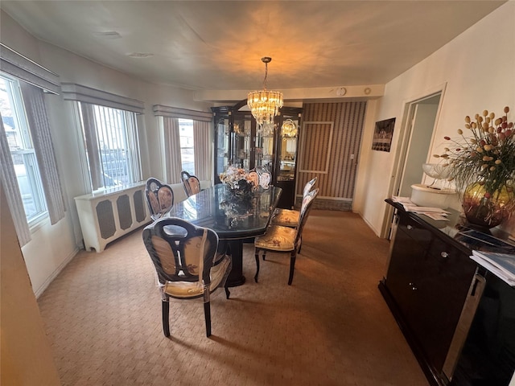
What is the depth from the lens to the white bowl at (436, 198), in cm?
168.4
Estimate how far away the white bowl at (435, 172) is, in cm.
166.2
